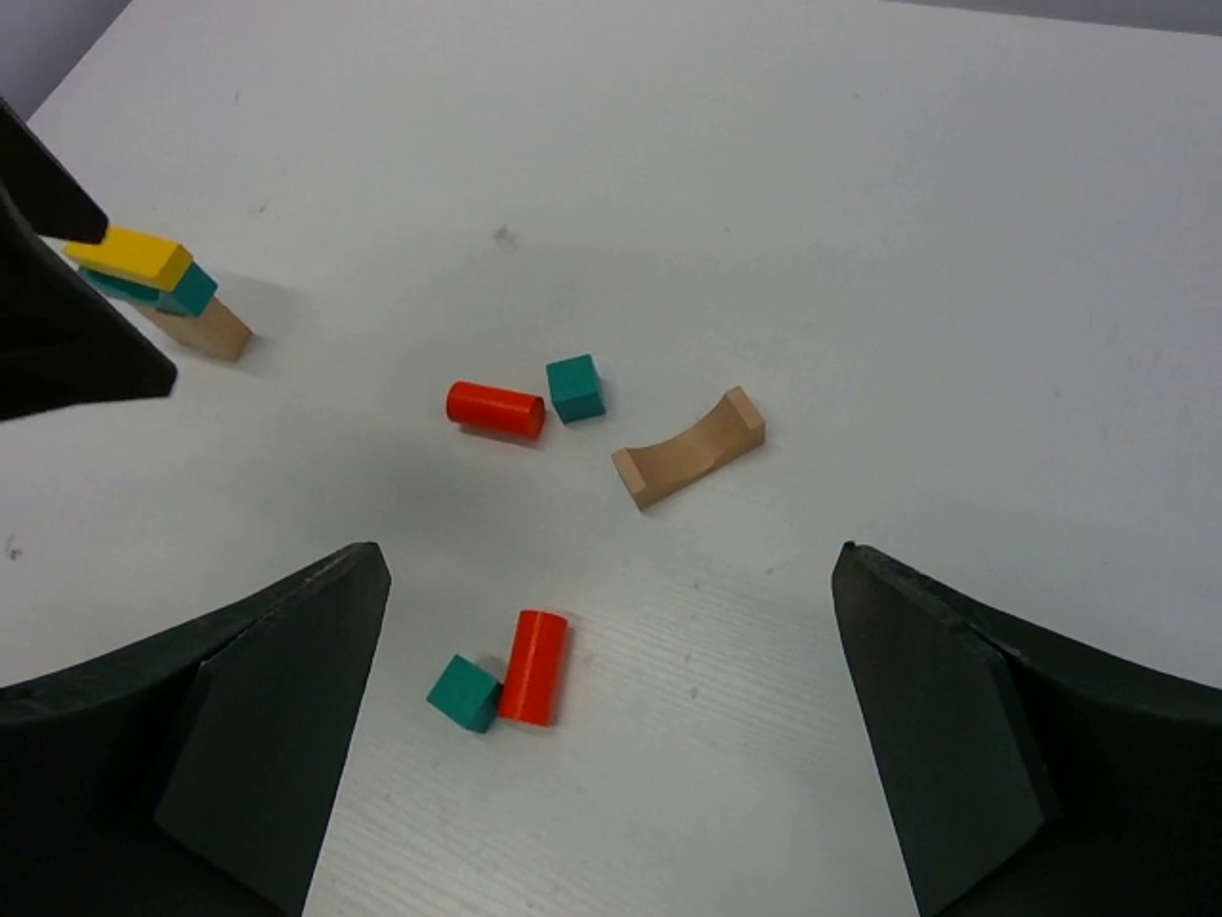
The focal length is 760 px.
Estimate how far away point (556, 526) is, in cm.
39.1
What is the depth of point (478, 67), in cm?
55.9
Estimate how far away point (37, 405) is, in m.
0.223
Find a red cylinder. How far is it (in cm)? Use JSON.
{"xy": [537, 660], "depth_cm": 34.3}
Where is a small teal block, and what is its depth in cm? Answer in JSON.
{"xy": [464, 692], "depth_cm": 34.0}
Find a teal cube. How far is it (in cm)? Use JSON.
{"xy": [575, 386], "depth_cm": 39.6}
